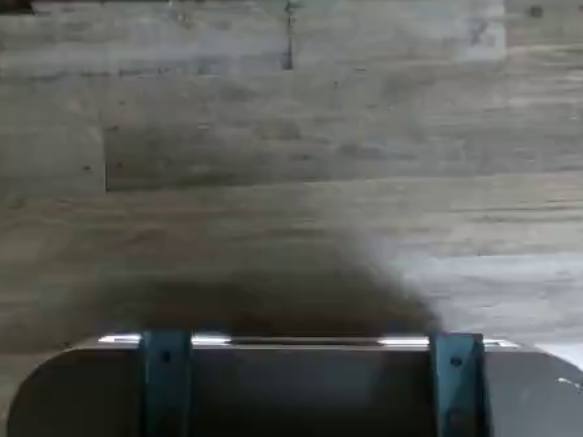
Question: Work out how far the surface at (46,402) is from the camera's viewpoint.
Answer: Maybe 65.2 centimetres.

Question: How far off is the surface at (64,162) from whoever took this picture?
Answer: The depth is 98.3 centimetres.

Question: Depth of the surface at (151,221) from the viewer?
Answer: About 98.3 centimetres from the camera.

Question: Quick sanity check: the surface at (7,125) more than 59 centimetres out from the camera? Write 1 for yes and 0 for no.
Answer: 1

Question: Give me the range from the camera to the surface at (25,193).
Answer: It's about 98.2 centimetres away.

Question: Estimate depth: the surface at (284,208).
Answer: I'd estimate 98.6 centimetres.

Question: What's the camera depth reading for the surface at (259,92)?
Answer: About 99.0 centimetres from the camera.

Question: What is the direct line distance between the surface at (46,402) and the surface at (25,193)?
Answer: Around 40.0 centimetres, point to point.

